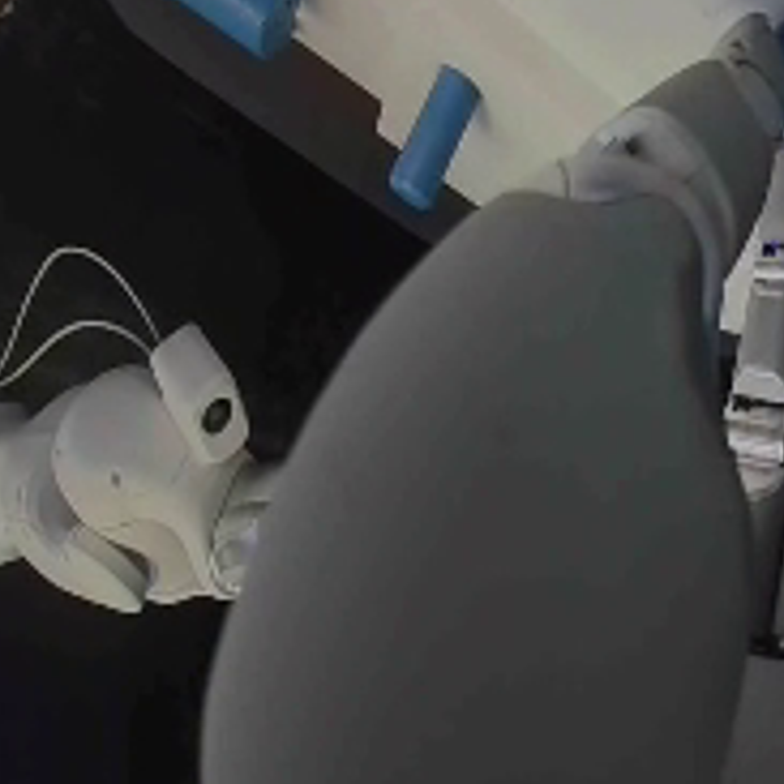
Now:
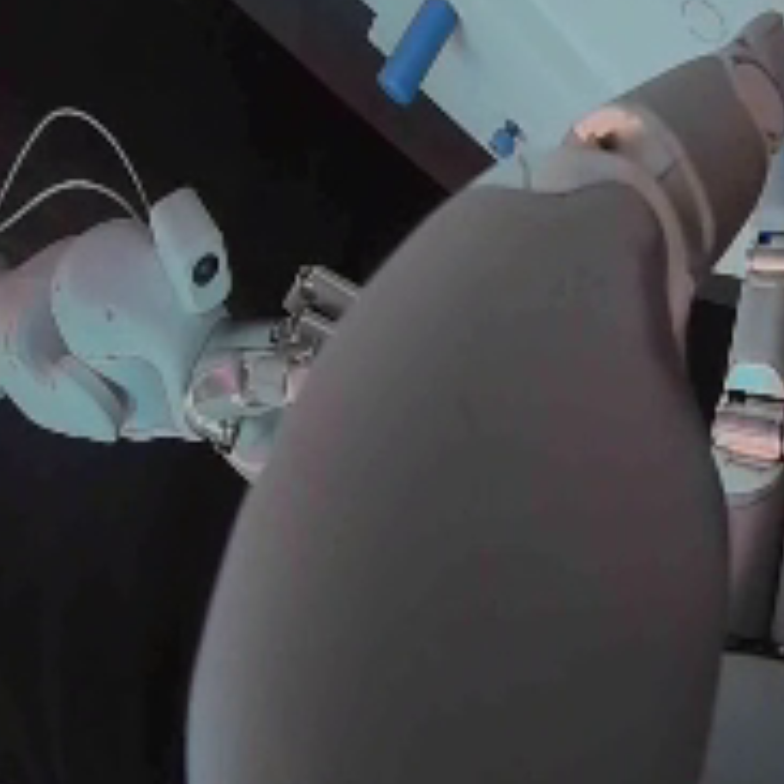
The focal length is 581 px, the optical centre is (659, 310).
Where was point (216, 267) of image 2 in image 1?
[229, 412]
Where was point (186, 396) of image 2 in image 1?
[210, 557]
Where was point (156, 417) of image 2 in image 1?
[182, 579]
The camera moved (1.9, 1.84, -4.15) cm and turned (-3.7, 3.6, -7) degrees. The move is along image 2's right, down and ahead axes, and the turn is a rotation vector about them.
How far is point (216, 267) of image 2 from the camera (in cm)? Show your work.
Same point in image 1: (229, 412)
Lens distortion: too large to triangulate
Depth: about 26.7 cm
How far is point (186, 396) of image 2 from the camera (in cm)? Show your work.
Same point in image 1: (210, 557)
Lens distortion: too large to triangulate
Depth: about 26.3 cm
